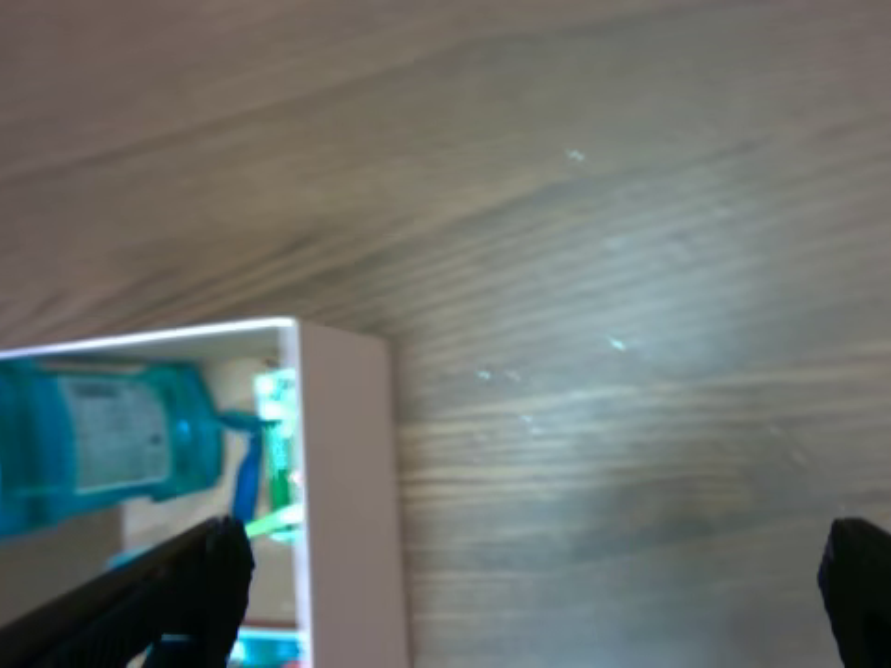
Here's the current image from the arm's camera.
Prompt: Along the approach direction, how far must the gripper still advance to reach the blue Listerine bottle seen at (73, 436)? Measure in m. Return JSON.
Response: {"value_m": 0.152}

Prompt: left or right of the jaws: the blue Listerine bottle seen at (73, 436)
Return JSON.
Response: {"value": "left"}

